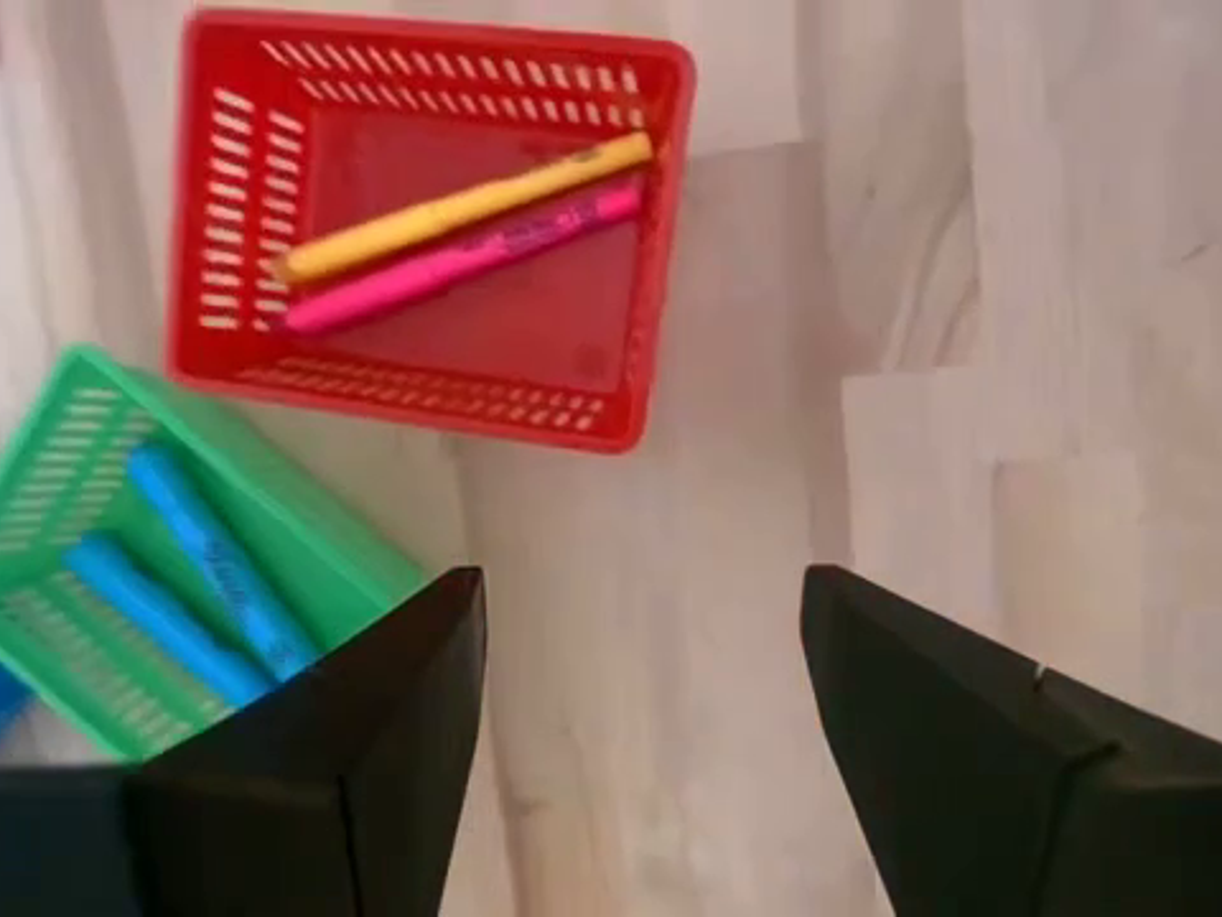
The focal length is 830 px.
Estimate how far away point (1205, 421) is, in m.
0.261
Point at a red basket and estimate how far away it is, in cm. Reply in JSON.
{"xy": [352, 115], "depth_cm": 29.2}
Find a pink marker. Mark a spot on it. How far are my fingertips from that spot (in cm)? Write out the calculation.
Where the fingertips would meet: at (653, 610), depth ≈ 11.0 cm
Pink marker: at (421, 276), depth ≈ 28.2 cm
Ahead = object depth − fingertip depth = 28.2 − 11.0 = 17.2 cm
Right of the fingertips ≈ -6.3 cm
Down from the fingertips ≈ -8.4 cm
Straight-line distance = √(ahead² + right² + down²) = √(17.2² + (-6.3)² + (-8.4)²) = 20.2 cm
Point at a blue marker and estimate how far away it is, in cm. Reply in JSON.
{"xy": [273, 635], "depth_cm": 30.7}
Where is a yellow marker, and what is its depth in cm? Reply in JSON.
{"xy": [426, 220], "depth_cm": 27.8}
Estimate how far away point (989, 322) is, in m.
0.268
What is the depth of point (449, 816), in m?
0.086
